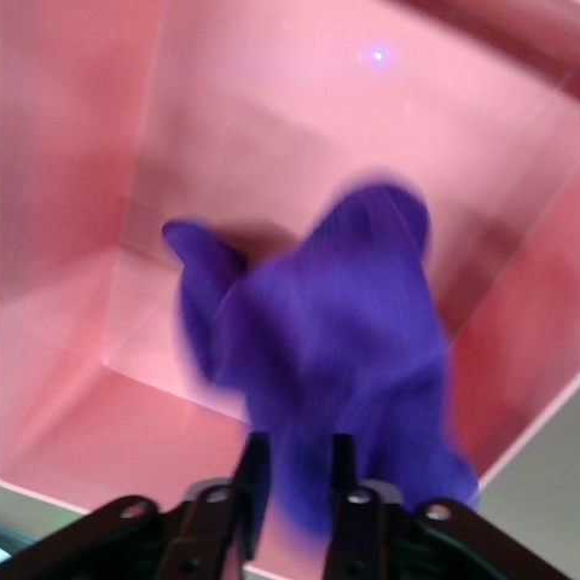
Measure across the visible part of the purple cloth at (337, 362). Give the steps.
Physical span ≈ 9.6 cm
Endpoints: (214, 387), (446, 341)
Span in the image = sqrt((446 - 214)^2 + (387 - 341)^2) = 237 px
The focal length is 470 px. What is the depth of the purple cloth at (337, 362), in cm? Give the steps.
Distance = focal length * physical span / span in the image = 470 * 9.6 / 237 = 19.0 cm
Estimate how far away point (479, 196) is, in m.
0.249
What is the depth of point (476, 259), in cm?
26.7
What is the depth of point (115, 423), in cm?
31.5
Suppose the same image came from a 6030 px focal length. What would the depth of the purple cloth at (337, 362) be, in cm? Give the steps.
Distance = focal length * physical span / span in the image = 6030 * 9.6 / 237 = 244.3 cm
